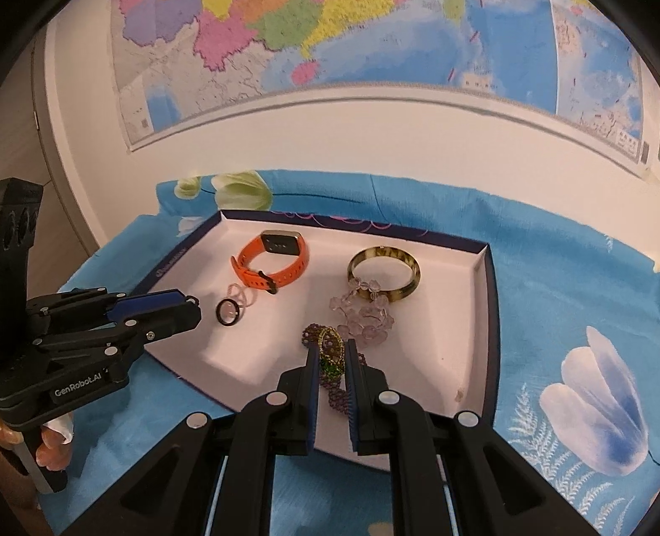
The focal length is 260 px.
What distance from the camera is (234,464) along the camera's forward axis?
1.69 inches

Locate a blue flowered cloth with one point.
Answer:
[559, 298]

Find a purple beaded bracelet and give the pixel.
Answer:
[337, 388]

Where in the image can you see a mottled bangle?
(383, 273)

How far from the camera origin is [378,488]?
9.7cm

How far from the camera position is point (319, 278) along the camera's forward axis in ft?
0.724

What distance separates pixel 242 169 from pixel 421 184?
262 millimetres

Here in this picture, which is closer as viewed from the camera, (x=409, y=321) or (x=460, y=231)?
(x=409, y=321)

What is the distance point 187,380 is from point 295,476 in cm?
10.5

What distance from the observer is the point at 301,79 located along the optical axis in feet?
0.794

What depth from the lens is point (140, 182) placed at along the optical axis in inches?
19.64

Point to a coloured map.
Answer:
[370, 46]

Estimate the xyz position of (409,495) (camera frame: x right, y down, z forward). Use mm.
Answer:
(16, 46, 35)

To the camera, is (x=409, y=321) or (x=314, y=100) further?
(x=314, y=100)

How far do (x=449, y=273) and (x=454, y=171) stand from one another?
0.398 feet

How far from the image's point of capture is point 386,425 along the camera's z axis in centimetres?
6.2

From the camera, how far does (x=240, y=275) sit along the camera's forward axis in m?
0.218

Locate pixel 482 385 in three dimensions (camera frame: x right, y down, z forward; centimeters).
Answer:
(8.9, 6.7, 11.9)

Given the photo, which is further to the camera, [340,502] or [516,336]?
[516,336]

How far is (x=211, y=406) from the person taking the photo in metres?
0.142

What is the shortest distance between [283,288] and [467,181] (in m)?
0.225
